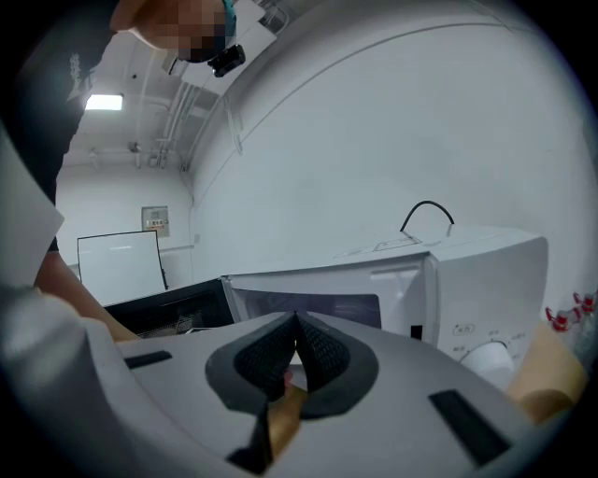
[INFO] measured depth of the spot at pixel (178, 190): 182.7cm
[INFO] distance to the spot at pixel (206, 172) minus distance to the spot at pixel (312, 159): 82.9cm
[INFO] distant one of the spot at pixel (360, 231), the spot at pixel (314, 210): The spot at pixel (314, 210)
[INFO] the spot at pixel (232, 149) minus the spot at pixel (275, 200) depth: 27.5cm
